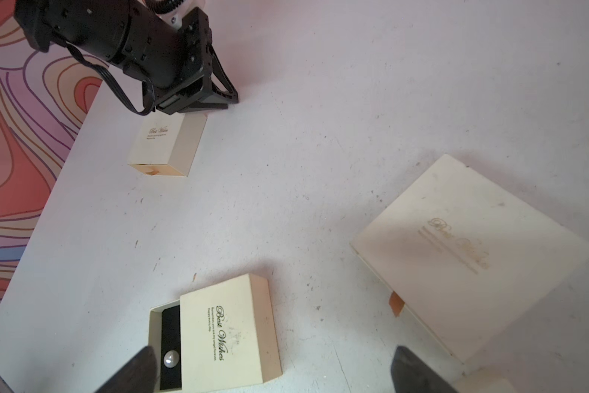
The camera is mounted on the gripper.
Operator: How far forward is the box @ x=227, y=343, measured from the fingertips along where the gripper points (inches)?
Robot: Roughly 3.3 in ahead of the tips.
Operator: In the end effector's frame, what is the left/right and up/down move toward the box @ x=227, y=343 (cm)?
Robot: It's 4.1 cm to the left and 9.7 cm down.
